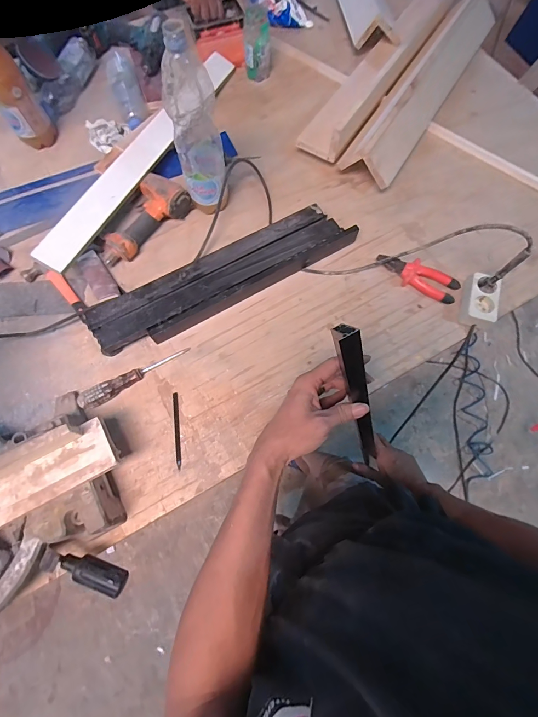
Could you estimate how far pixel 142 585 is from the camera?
124.1 centimetres

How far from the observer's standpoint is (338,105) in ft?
2.495

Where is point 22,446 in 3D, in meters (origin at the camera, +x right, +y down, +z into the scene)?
(-0.351, 0.126, 0.495)

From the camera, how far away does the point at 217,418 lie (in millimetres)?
645

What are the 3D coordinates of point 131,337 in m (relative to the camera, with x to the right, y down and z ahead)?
(-0.253, -0.039, 0.640)

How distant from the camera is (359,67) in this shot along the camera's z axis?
886mm

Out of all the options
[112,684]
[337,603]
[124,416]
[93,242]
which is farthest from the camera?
[112,684]

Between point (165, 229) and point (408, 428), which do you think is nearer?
point (165, 229)

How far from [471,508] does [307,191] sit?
68.9 centimetres

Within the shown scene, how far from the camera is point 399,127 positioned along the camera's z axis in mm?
752

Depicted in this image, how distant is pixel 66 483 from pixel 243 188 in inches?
27.29

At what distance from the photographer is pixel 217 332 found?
69.8 centimetres

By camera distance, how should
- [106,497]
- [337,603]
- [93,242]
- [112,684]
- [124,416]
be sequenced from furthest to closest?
[112,684] > [93,242] > [124,416] > [106,497] > [337,603]

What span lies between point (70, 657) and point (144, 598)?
0.274 meters

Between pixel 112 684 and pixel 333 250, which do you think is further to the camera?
pixel 112 684

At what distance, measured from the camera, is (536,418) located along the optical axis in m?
1.418

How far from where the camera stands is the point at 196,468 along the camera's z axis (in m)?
0.617

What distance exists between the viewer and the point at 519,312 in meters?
1.549

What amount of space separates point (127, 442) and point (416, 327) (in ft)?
1.952

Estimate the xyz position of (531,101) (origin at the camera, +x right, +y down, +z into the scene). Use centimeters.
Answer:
(65.9, -64.5, 87.3)

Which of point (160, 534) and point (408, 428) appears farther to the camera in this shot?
point (408, 428)

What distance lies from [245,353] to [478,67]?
38.06 inches

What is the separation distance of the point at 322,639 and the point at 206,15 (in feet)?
4.031
